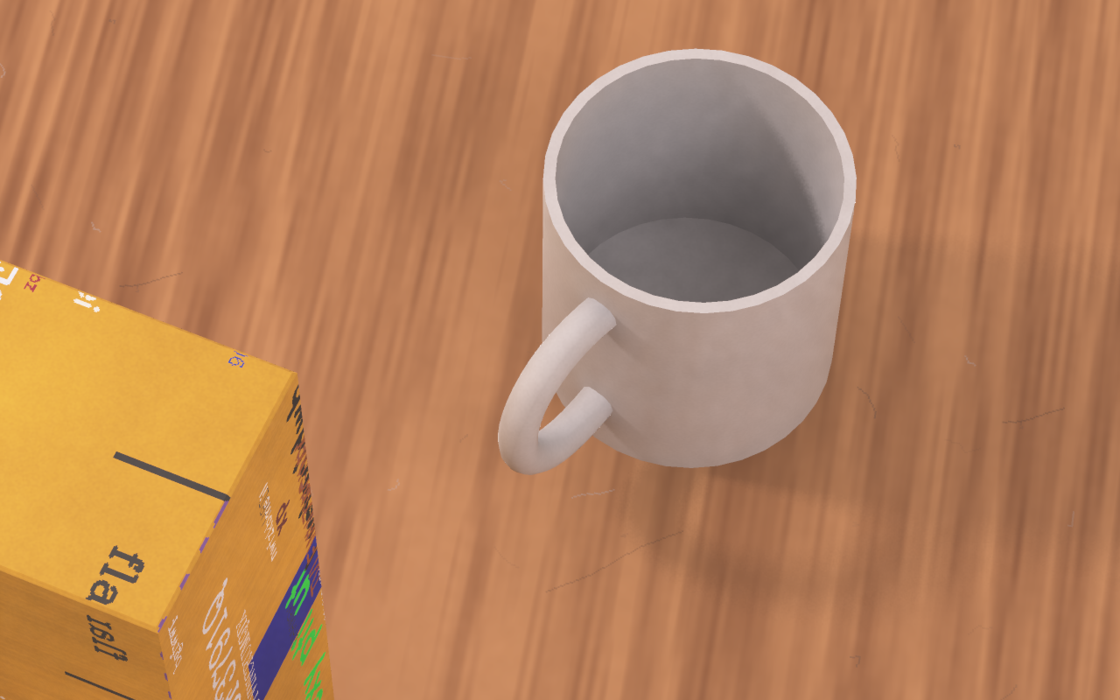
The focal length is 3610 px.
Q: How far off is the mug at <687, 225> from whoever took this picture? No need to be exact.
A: The depth is 977 mm.
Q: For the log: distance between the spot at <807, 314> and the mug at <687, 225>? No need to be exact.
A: Somewhere around 88 mm.
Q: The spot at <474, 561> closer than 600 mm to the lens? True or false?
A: False.
